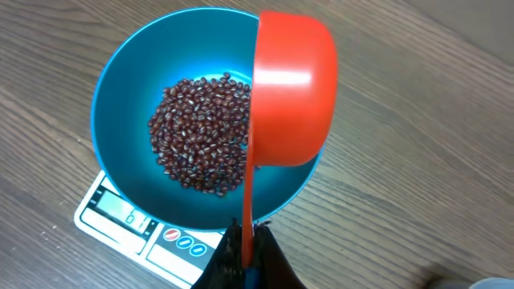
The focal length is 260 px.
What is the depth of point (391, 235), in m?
0.28
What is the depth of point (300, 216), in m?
0.28
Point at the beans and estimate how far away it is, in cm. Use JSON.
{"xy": [204, 132], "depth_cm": 22.9}
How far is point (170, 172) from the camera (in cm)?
22.5
